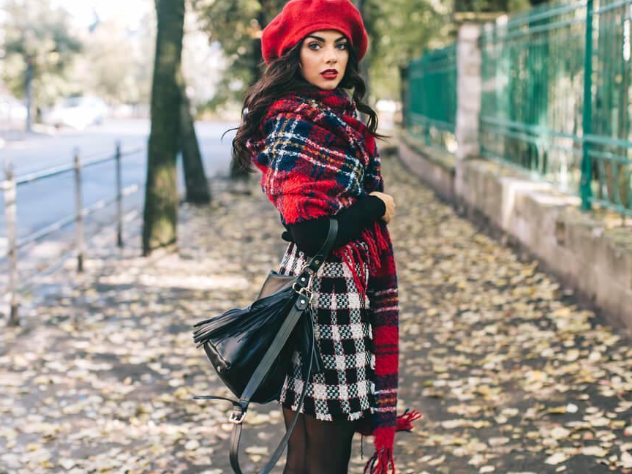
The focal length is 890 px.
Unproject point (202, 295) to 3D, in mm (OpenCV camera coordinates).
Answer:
(-1056, 547, 8236)

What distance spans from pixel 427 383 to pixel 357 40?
334 cm

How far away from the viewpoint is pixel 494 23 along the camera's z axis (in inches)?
468

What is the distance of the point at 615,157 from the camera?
6.90 meters

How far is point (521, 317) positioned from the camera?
22.9 feet

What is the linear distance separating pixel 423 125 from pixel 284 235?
1695 centimetres

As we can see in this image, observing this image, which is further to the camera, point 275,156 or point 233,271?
point 233,271

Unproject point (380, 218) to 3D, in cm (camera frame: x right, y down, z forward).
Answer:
(19, -6, 271)

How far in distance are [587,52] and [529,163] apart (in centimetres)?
262

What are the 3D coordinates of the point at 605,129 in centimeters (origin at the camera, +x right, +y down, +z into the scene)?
(238, -88, 735)

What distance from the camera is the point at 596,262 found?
6694 millimetres

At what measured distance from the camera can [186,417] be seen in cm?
525

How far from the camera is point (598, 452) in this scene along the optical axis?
4344 millimetres

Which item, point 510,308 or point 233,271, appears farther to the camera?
point 233,271

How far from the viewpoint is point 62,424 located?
16.6ft

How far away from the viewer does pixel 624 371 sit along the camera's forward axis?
5.37m

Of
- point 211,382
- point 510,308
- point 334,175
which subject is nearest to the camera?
point 334,175

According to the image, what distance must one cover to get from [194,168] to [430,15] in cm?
1468

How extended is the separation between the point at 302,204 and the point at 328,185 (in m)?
0.10

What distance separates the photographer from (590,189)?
7.59 metres

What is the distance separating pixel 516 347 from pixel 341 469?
3.79 metres

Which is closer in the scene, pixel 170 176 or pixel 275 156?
pixel 275 156

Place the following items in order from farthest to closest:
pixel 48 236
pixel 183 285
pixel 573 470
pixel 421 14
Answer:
pixel 421 14, pixel 48 236, pixel 183 285, pixel 573 470
